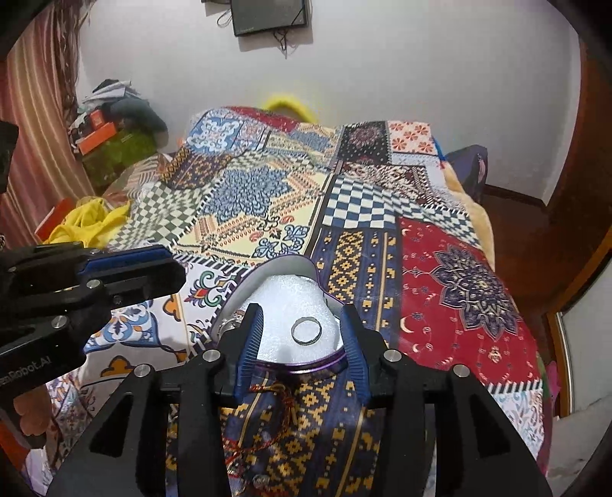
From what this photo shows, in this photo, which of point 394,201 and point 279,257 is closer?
point 279,257

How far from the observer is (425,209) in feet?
1.140

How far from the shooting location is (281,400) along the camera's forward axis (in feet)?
0.458

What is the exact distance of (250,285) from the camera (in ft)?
0.632

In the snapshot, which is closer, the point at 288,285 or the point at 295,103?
the point at 288,285

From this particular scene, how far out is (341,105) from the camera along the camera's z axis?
112.8 cm

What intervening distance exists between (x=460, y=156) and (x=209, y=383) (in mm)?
1444

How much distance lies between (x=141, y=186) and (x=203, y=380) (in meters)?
1.055

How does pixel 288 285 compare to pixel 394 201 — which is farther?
pixel 394 201

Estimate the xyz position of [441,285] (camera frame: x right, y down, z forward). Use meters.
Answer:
(0.129, 0.029, 0.183)

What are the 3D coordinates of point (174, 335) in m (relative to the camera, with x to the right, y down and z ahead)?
(-0.114, 0.077, 0.188)

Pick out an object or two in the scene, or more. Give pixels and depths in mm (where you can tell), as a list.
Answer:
- patchwork bedspread [383,237]: 235 mm
- heart-shaped purple box [306,367]: 132 mm
- plain silver ring [307,331]

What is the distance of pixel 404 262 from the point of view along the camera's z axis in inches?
8.26

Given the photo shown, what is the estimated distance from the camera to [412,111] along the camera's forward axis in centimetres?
104.3

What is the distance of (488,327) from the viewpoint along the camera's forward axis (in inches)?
5.75

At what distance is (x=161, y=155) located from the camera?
872mm

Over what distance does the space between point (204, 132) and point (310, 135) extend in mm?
300

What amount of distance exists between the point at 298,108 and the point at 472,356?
140.1 cm
